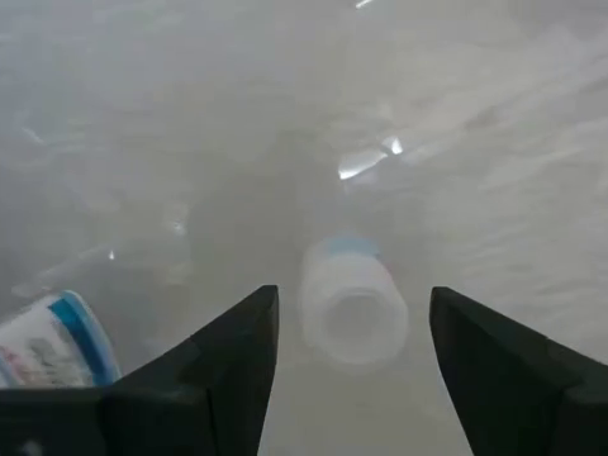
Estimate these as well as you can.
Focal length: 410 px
The spot at x=585, y=255 lies at roughly 18.6 centimetres from the camera.
Comparing the spot at x=487, y=384 and the spot at x=419, y=115, the more distant object is the spot at x=419, y=115.
The direct distance between the spot at x=585, y=255 and the spot at x=487, y=384 works out to 14.8 centimetres.
The Euclidean distance from the spot at x=564, y=283 to the spot at x=37, y=319 measures 22.7 centimetres.
Subtracting the depth of the spot at x=37, y=319 from that of the spot at x=564, y=283 gives 3.2 centimetres.
